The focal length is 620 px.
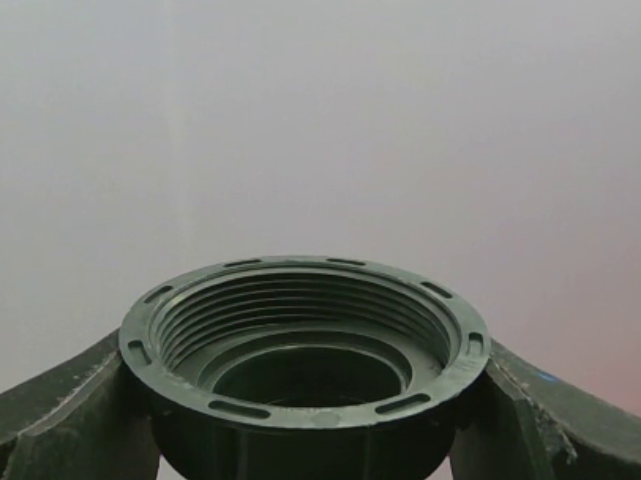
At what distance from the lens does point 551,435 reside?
7.9 centimetres

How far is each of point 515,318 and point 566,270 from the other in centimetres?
7.5

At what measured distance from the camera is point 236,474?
0.095 metres

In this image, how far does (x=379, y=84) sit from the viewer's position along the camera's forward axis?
0.608 m

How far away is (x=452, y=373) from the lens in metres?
0.109

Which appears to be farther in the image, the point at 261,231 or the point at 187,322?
the point at 261,231

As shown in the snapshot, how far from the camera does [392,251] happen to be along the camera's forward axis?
0.624 meters

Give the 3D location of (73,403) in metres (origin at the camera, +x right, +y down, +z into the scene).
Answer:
(-0.036, 0.023, 0.088)

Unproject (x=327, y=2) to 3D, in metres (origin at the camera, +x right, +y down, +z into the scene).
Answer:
(0.007, -0.226, 0.592)

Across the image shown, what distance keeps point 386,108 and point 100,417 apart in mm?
548

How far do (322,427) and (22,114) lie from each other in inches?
21.52

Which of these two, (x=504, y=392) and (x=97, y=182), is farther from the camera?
(x=97, y=182)

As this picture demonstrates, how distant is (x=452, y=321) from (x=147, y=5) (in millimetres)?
522

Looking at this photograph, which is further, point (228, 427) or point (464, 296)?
point (464, 296)

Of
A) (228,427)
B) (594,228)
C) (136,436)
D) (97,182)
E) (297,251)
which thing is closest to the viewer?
(228,427)

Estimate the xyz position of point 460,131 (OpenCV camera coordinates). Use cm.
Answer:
(14.1, -10.9, 62.7)

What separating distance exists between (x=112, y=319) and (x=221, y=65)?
0.257 m

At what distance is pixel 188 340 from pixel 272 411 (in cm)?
4.5

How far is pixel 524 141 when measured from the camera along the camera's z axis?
64.1cm

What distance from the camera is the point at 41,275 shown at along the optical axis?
556 millimetres

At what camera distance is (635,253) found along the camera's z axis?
2.216 feet

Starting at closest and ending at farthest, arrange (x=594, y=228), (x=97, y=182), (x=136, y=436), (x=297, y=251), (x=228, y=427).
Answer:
(x=228, y=427)
(x=136, y=436)
(x=97, y=182)
(x=297, y=251)
(x=594, y=228)

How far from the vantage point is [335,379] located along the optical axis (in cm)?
14.3
